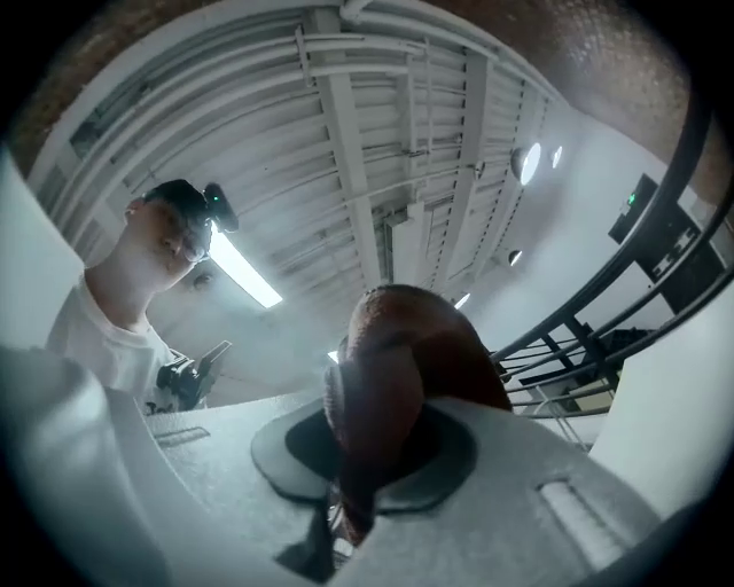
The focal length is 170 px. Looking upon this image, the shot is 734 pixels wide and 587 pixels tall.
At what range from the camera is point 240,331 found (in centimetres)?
223.0

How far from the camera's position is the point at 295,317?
2.69m

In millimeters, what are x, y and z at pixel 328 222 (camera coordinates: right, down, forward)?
(-468, -830, 1870)

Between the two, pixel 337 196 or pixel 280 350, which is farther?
pixel 280 350

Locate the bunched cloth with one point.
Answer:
[396,367]

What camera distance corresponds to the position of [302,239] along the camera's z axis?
6.034 feet

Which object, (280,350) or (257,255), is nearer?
(257,255)

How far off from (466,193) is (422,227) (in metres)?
1.02

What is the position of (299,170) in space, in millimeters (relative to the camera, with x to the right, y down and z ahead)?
(-633, -1141, 1316)

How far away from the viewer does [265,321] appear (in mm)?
2387

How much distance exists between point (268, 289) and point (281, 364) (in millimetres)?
2843

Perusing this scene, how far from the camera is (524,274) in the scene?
477.4 centimetres

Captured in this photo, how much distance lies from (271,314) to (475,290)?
5.52 m

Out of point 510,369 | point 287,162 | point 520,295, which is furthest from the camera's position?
point 520,295

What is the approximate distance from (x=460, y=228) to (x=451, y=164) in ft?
3.69

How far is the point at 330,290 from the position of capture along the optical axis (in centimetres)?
270.2

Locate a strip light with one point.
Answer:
(243, 273)

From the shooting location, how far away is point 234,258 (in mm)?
1017

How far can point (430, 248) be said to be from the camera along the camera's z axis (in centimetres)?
326.8
